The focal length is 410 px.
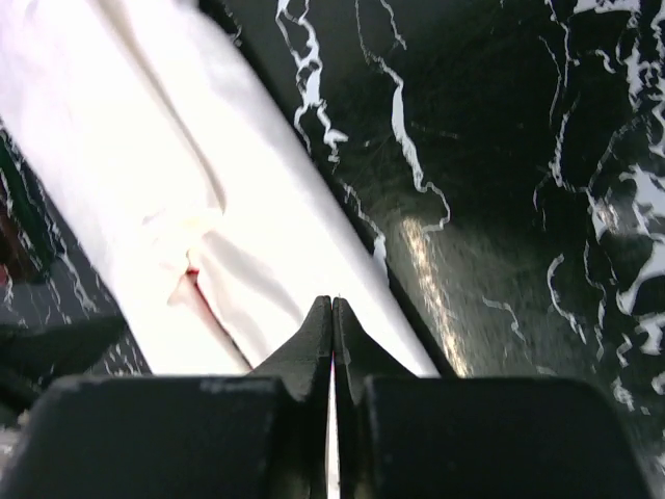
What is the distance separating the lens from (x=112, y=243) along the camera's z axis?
0.32 m

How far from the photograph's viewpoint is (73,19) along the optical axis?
0.858 feet

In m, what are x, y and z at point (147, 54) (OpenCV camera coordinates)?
(-0.115, -0.121, 0.244)

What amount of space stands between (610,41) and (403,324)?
14.8cm

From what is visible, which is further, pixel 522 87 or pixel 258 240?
pixel 258 240

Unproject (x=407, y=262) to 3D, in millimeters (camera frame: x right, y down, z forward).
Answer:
(36, 4, 209)

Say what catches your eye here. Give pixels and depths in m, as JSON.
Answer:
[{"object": "white t-shirt", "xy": [156, 156], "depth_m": 0.262}]

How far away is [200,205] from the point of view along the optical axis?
252mm

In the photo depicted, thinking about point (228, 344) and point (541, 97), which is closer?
point (541, 97)

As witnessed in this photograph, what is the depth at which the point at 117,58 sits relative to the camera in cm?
25.2

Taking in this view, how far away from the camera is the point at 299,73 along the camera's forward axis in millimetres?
208

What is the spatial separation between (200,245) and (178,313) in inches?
2.46

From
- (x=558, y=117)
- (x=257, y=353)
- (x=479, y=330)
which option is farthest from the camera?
(x=257, y=353)

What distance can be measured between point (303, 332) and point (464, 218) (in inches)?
4.39

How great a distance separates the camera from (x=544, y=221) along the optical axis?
0.17 meters

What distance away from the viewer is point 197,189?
0.25 m

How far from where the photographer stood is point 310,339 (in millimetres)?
103

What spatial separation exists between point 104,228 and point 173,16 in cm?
17.2
